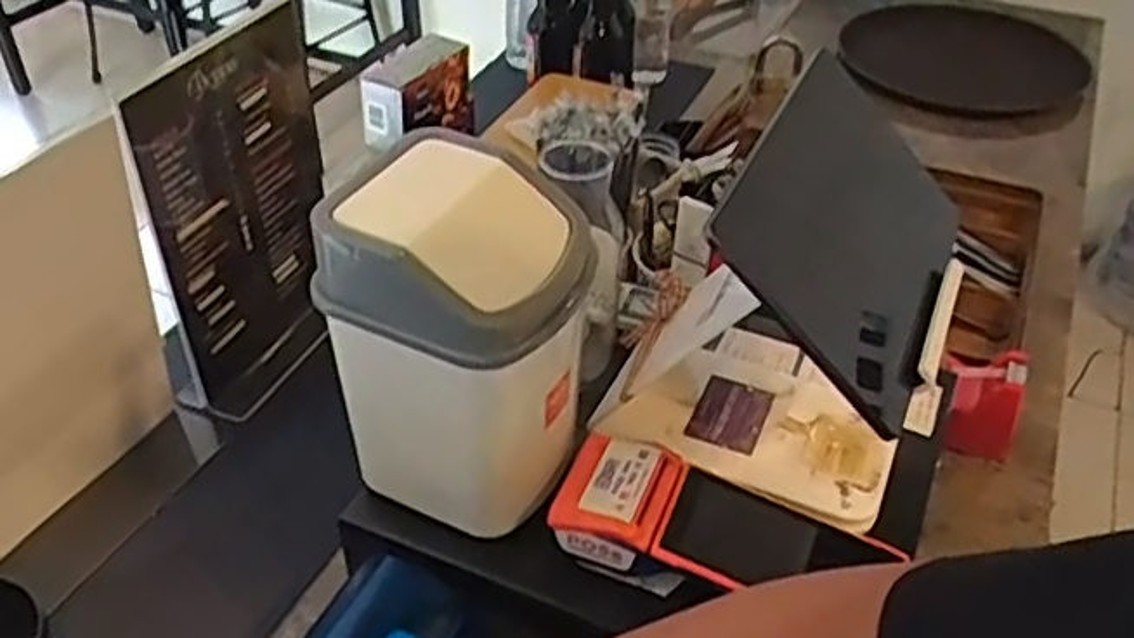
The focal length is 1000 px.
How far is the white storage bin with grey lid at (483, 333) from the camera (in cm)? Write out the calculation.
Endpoints: (467, 135), (467, 535)
Actual size: about 25.2 cm
Apparent size = 535 - 135 = 400 px
Depth = focal length * actual size / apparent size = 1000 * 25.2 / 400 = 63.0 cm
